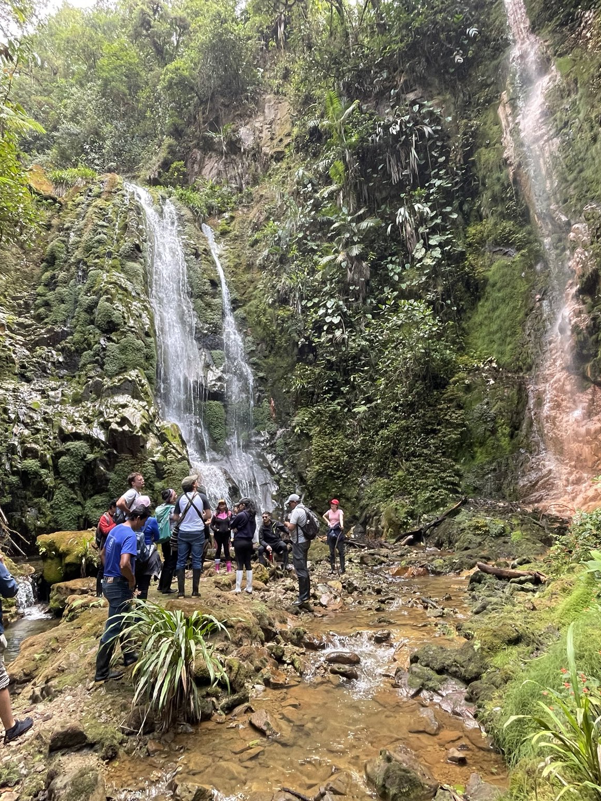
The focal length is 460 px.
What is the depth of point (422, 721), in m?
3.85
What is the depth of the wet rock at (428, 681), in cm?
447.7
